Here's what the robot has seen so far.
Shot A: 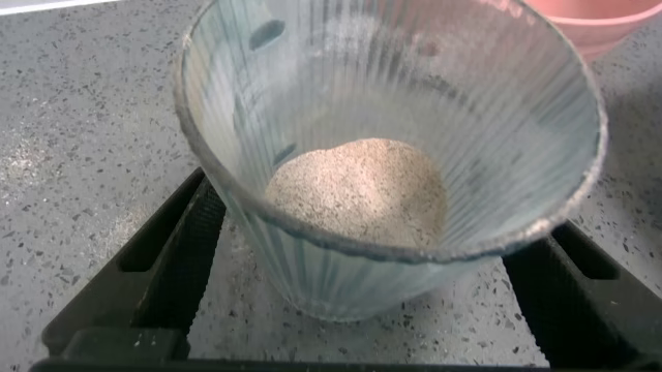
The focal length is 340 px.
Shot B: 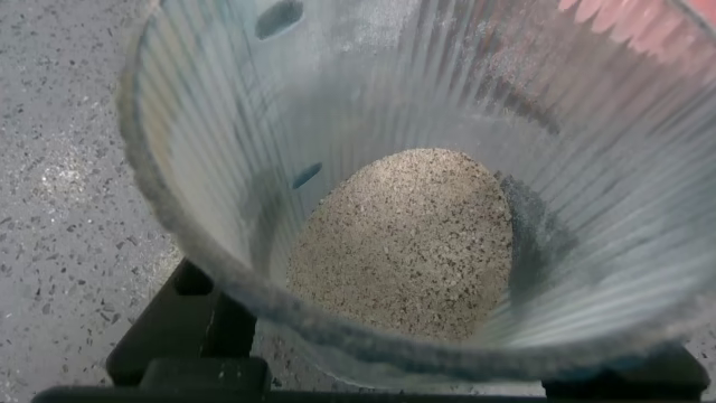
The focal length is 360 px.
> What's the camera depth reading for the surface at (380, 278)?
Approximately 5.7 inches
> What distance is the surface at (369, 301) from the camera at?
Approximately 5.5 inches
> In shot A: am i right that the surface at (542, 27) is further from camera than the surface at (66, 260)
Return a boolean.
False
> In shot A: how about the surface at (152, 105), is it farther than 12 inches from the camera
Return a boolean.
False
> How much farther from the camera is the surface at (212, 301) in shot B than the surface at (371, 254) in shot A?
1.2 inches
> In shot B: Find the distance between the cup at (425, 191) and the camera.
Approximately 6.2 inches
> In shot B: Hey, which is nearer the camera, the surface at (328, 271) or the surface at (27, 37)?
The surface at (328, 271)
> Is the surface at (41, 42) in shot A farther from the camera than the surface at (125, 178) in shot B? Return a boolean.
True
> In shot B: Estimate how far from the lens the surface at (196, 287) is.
Approximately 3.2 inches
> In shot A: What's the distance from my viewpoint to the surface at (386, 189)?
Approximately 6.7 inches
